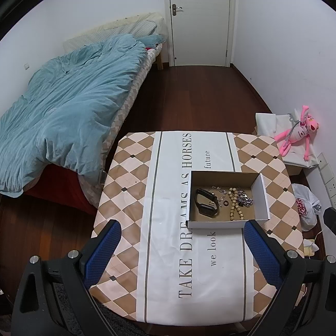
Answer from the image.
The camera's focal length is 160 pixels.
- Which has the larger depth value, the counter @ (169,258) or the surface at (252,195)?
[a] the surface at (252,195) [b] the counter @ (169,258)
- a
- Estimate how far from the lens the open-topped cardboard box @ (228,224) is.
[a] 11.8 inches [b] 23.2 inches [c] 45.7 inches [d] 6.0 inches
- a
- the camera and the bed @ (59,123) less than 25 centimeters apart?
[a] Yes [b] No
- b
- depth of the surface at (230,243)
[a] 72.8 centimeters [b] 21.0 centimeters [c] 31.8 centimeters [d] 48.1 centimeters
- c
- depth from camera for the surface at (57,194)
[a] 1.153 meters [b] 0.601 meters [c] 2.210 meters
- b
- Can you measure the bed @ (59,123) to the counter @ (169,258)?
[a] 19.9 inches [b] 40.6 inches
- a
